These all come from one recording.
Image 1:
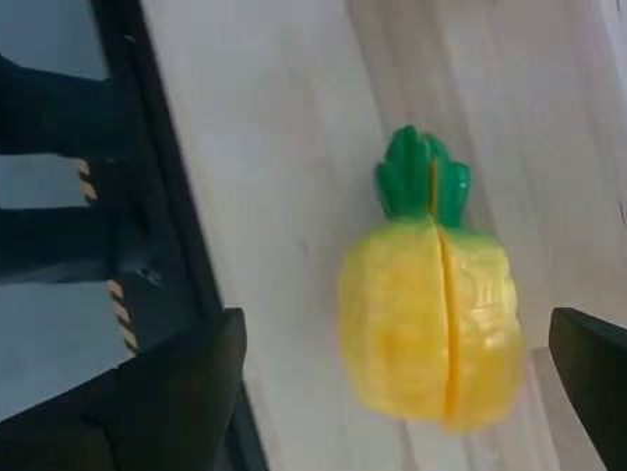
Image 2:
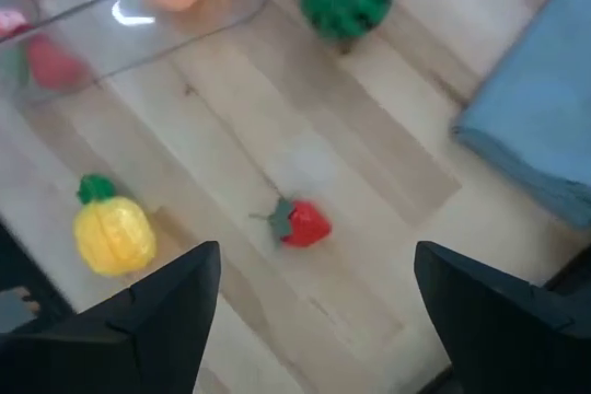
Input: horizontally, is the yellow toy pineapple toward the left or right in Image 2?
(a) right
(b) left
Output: b
